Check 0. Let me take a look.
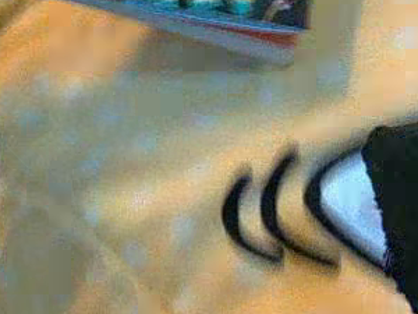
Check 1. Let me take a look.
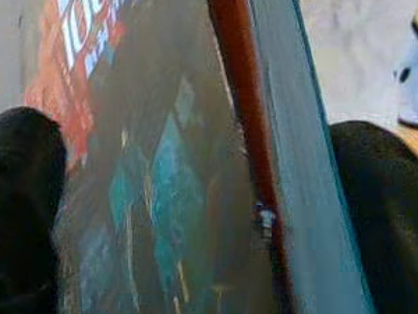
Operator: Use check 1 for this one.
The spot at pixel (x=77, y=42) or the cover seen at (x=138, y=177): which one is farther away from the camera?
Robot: the spot at pixel (x=77, y=42)
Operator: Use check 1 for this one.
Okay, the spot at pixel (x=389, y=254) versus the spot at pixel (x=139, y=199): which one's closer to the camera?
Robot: the spot at pixel (x=389, y=254)
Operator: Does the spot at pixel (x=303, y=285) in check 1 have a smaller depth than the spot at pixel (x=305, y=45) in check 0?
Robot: yes
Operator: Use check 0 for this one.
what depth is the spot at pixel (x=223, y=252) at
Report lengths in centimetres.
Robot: 20.6 centimetres
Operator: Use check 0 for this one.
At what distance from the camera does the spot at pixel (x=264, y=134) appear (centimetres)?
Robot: 21.6 centimetres
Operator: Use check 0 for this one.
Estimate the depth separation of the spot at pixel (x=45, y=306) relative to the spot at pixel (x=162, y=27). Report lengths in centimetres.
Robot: 4.9 centimetres
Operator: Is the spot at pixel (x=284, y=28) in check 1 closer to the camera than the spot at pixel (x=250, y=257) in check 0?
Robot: yes
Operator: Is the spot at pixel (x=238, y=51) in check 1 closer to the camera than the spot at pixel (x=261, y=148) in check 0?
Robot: yes
